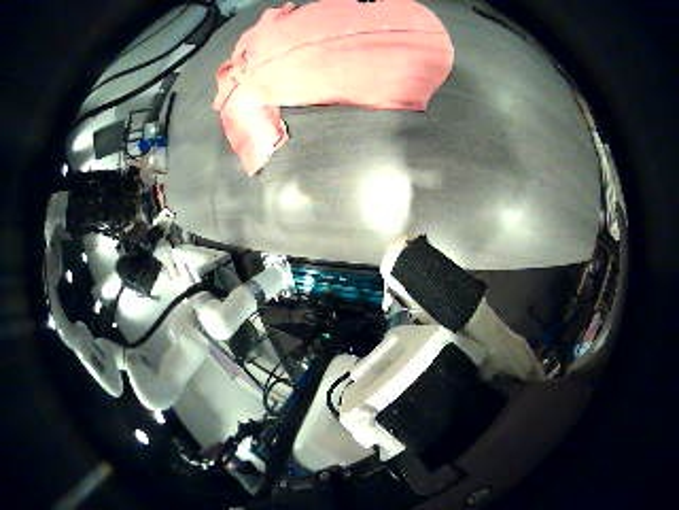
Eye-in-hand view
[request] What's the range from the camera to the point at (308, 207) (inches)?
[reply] 13.3
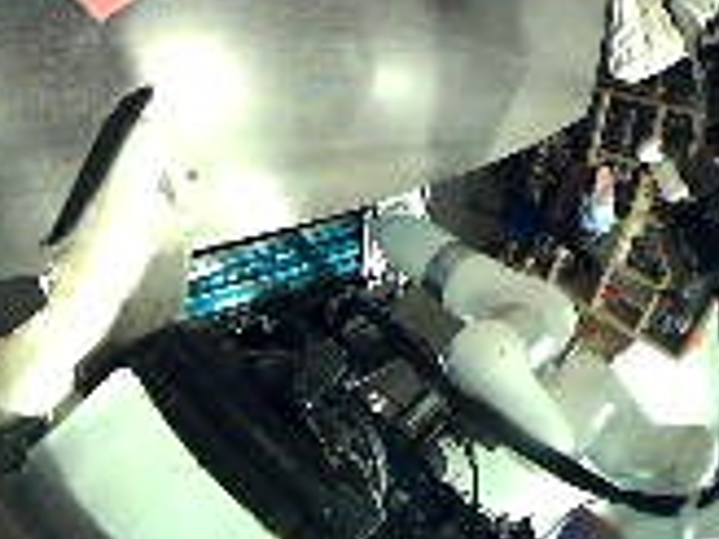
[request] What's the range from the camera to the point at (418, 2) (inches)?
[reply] 11.4
